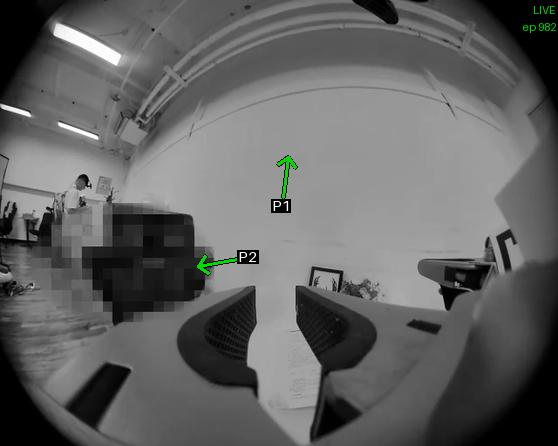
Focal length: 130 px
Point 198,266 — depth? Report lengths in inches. 20.3 in
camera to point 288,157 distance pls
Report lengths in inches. 29.2 in
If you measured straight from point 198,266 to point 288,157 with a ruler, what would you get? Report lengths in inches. 29.6 in
